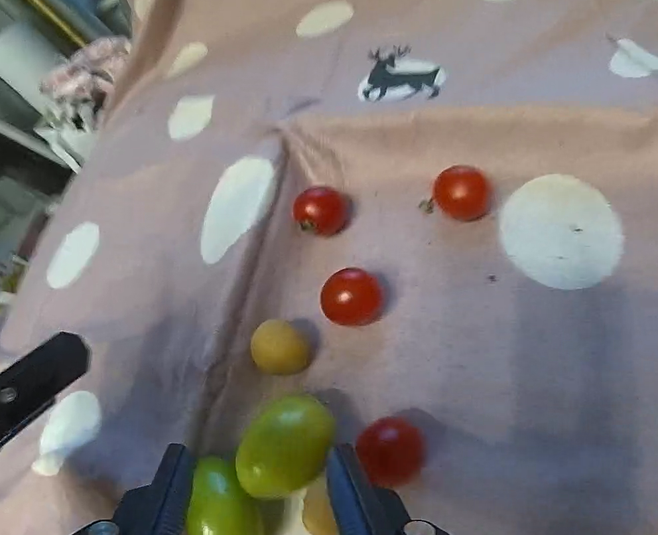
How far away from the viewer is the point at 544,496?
12.0 centimetres

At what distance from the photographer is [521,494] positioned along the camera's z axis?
4.87 inches

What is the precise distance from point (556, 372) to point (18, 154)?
4.544 feet

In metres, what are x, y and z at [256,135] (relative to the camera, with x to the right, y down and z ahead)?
(-0.046, -0.092, 0.267)

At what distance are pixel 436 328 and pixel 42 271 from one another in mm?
366

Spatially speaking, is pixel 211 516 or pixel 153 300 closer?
pixel 211 516

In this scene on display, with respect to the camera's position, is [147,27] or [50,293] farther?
[147,27]

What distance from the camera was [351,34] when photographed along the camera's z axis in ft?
1.164

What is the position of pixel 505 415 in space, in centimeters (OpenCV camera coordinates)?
(7.2, 5.4, 14.4)

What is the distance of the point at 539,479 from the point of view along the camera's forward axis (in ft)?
0.408

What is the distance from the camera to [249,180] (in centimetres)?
23.4

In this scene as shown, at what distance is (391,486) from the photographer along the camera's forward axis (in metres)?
0.132

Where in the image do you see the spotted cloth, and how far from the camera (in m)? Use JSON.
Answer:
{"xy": [592, 360], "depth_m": 0.142}

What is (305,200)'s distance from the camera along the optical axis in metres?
0.216

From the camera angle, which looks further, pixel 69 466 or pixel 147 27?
pixel 147 27

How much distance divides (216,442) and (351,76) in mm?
286

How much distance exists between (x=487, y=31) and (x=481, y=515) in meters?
0.340

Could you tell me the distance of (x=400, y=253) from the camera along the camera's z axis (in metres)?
0.206
